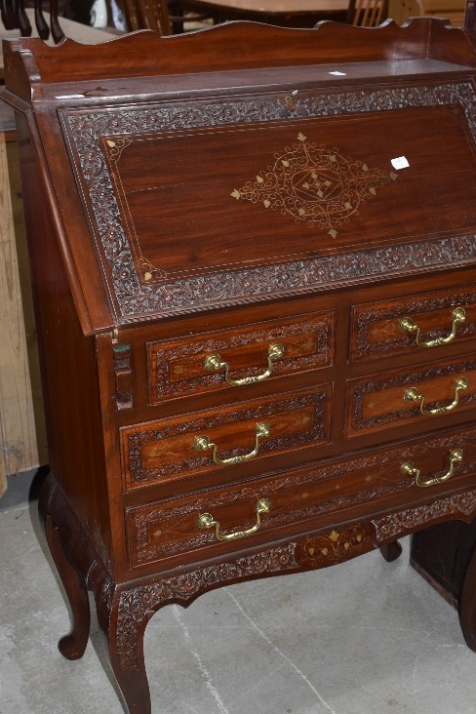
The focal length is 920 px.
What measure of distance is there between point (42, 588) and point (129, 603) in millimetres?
868

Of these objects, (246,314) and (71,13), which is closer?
(246,314)

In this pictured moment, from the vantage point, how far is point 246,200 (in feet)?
5.29

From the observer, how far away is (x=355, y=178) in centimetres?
171

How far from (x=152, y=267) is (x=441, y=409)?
688 mm

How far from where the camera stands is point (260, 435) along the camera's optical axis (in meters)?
1.66

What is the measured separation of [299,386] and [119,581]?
483mm

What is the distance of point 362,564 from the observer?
255 centimetres

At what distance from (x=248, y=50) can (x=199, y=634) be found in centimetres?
138

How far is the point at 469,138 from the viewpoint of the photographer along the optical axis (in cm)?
184

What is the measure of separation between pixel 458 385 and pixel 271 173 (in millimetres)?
575

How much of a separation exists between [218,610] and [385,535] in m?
0.66

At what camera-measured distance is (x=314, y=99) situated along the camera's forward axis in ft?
5.69

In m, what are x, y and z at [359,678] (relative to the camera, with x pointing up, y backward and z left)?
(-0.75, -2.12, -0.28)

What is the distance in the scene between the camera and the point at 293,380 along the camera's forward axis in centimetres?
166

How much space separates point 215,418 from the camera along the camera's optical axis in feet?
5.30

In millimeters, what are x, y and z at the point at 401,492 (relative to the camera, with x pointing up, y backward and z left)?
(-280, -1890, -339)

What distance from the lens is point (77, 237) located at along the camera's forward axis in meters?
1.48

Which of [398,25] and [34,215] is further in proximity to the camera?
[398,25]

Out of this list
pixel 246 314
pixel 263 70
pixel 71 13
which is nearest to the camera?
pixel 246 314

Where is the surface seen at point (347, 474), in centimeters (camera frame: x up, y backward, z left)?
(-23, -181, -22)

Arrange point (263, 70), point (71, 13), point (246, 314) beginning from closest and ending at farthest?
point (246, 314) → point (263, 70) → point (71, 13)

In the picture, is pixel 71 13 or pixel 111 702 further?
pixel 71 13
